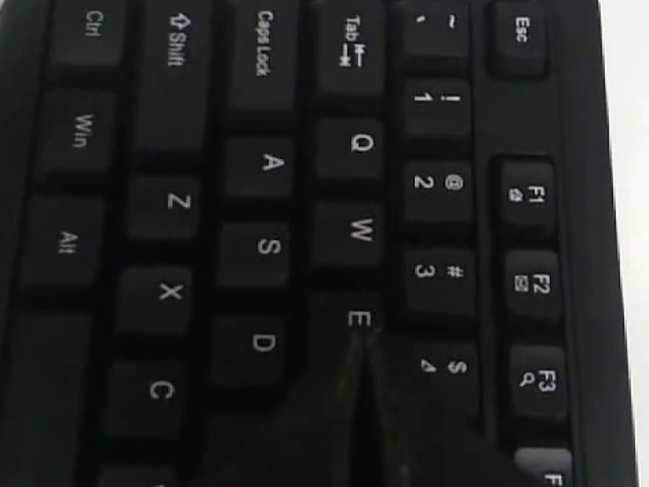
> please estimate depth for the keyboard at [177, 220]
Answer in inches.
5.7
> please estimate depth for point [449, 98]
Answer in inches.
5.9
> please estimate depth for point [210, 421]
Answer in inches.
5.3
> please estimate depth for point [627, 257]
Answer in inches.
6.2
